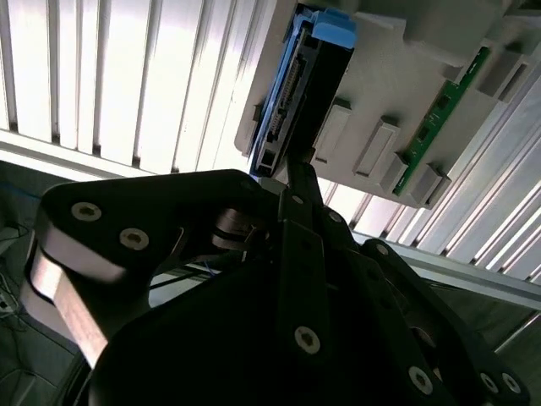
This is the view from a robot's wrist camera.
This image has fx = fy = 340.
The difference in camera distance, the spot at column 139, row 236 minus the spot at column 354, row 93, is -21 centimetres.
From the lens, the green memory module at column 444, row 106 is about 27 centimetres away.
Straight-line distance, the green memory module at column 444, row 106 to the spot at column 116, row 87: 29 centimetres.
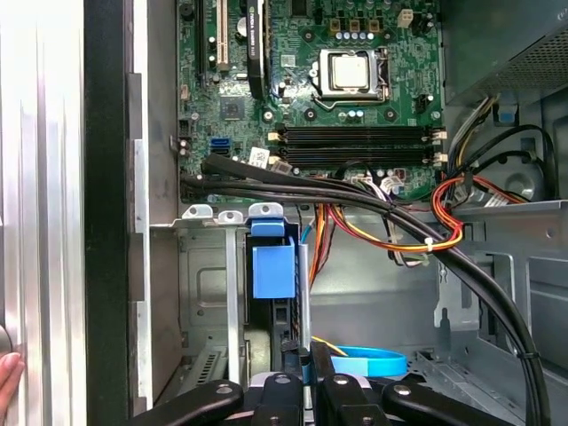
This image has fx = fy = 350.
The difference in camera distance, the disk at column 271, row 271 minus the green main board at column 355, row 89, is -15 centimetres.
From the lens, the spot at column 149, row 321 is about 16 centimetres away.
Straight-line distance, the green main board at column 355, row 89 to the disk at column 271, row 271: 22 centimetres.
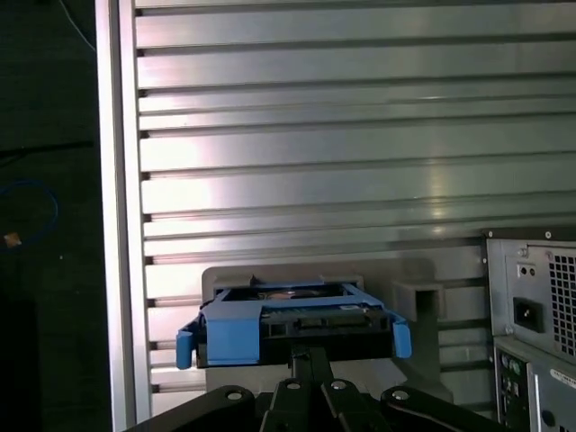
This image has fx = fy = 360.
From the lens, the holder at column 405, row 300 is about 30 centimetres away.
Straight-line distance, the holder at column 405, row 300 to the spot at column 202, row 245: 19 centimetres.
